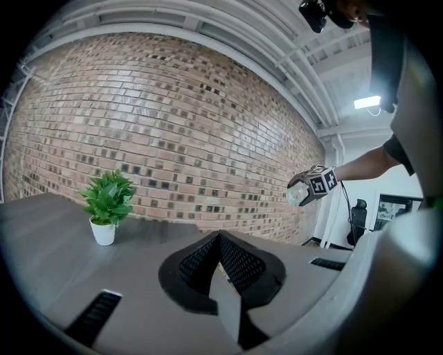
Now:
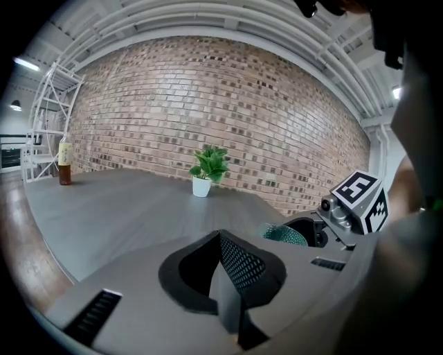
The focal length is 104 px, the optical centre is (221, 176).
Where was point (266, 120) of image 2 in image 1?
[206, 131]
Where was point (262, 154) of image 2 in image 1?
[200, 174]
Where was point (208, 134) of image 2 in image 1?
[128, 151]
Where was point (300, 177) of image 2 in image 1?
[250, 196]
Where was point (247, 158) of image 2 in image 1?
[179, 180]
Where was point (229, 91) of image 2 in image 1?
[162, 95]
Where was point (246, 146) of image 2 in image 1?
[177, 165]
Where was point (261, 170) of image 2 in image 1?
[200, 194]
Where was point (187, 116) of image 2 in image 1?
[107, 128]
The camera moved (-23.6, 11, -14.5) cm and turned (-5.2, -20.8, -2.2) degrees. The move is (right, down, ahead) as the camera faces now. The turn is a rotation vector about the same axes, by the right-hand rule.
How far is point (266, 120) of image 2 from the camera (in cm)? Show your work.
Match in image 1: (206, 131)
Lens distortion: too large to triangulate
Estimated depth ≈ 79.8 cm
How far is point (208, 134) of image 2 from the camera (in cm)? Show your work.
Match in image 1: (128, 151)
Lens distortion: too large to triangulate
Estimated depth ≈ 78.0 cm
